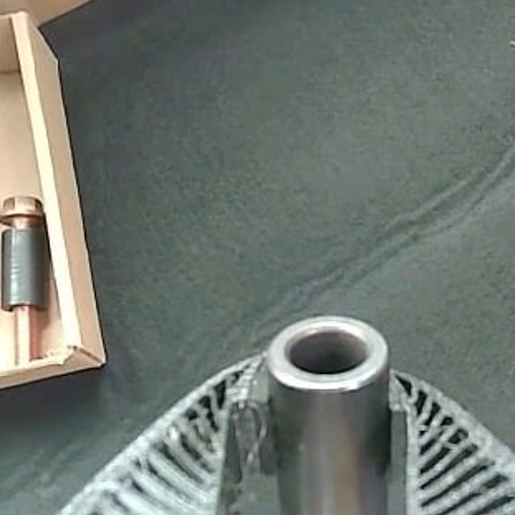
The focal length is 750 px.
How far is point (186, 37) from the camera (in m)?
0.37
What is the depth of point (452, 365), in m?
0.33
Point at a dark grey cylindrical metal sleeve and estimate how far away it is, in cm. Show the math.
Location: (330, 462)
Endpoints: (276, 438), (390, 435)
Size in the image = sqrt((390 - 276)**2 + (438 - 435)**2) = 114 px
Physical size ~ 1.8 cm
Distance from the camera = focal length * physical size / size in the image = 750 * 1.8 / 114 = 11.8 cm
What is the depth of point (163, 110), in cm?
36.0
